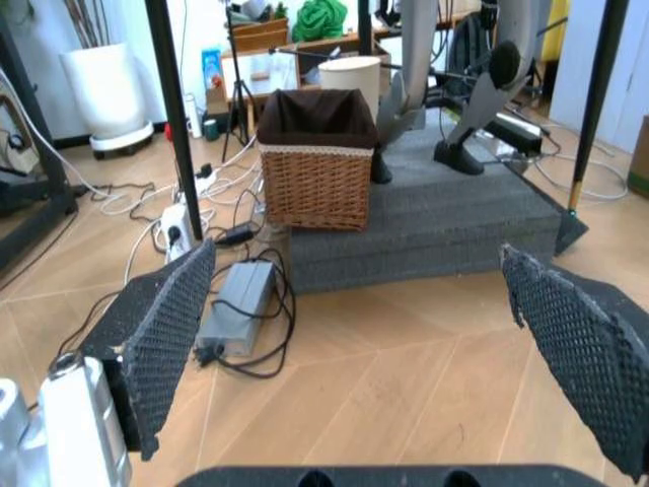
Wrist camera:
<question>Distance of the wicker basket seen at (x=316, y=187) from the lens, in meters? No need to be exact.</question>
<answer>0.92 meters</answer>
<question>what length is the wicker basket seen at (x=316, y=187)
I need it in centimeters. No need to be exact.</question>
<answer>29 centimeters</answer>
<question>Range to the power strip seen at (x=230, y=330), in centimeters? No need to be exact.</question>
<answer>84 centimeters</answer>
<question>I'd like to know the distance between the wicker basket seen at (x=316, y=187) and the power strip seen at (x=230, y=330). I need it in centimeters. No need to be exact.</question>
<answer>37 centimeters</answer>
